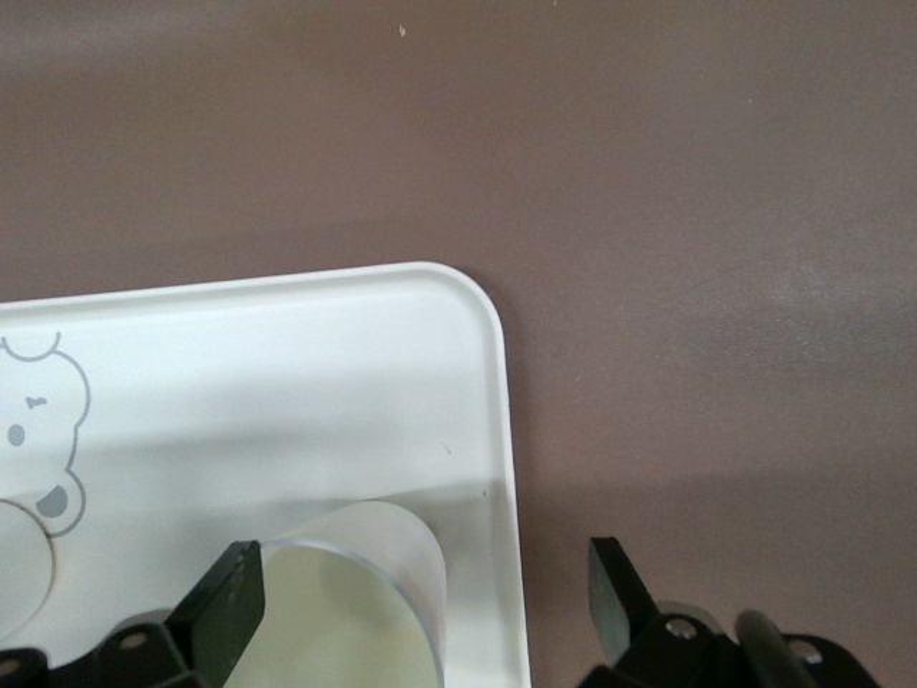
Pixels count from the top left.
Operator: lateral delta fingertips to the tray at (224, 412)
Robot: left by 3.5 in
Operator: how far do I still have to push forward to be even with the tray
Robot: 2.9 in
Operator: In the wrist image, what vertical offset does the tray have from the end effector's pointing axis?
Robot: up by 0.9 in
